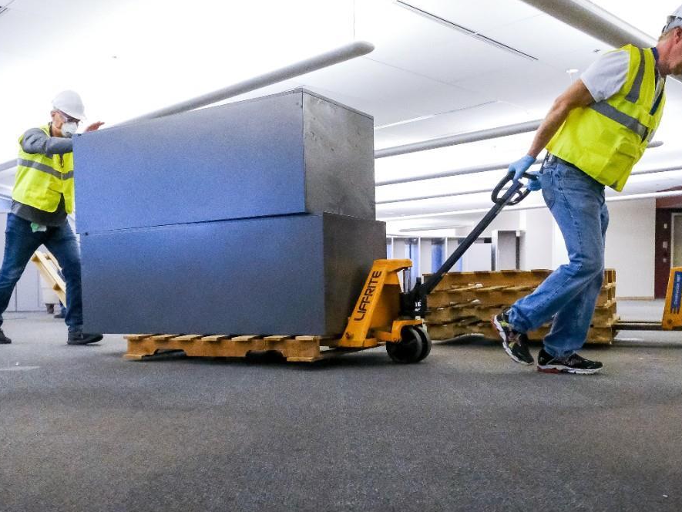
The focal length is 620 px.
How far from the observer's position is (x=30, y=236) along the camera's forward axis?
5.42 m

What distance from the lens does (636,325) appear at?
496cm

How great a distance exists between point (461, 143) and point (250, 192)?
8.90m

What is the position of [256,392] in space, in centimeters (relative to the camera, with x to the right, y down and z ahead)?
(-39, 63, 289)

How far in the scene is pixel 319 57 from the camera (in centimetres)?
737

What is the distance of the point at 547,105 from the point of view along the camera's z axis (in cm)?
1059

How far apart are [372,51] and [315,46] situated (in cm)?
94

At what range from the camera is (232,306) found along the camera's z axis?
403 centimetres

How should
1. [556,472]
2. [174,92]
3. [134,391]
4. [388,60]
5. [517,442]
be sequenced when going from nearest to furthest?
[556,472], [517,442], [134,391], [388,60], [174,92]

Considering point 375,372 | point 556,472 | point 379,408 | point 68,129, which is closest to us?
point 556,472

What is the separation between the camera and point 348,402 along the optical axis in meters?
2.58

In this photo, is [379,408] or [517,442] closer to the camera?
[517,442]

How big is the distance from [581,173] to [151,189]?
2820mm

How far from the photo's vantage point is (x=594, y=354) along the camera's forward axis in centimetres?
438

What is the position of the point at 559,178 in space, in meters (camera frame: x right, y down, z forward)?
(1.15, -0.41, 3.18)

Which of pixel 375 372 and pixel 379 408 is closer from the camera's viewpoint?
pixel 379 408

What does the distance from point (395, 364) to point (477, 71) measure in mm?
6267

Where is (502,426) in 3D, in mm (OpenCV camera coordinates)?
(555, 581, 2100)

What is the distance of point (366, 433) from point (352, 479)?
18.5 inches

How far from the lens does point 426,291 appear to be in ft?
13.1

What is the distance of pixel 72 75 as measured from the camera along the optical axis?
9.27 m

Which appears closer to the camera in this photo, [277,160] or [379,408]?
[379,408]

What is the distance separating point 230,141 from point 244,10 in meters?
3.65
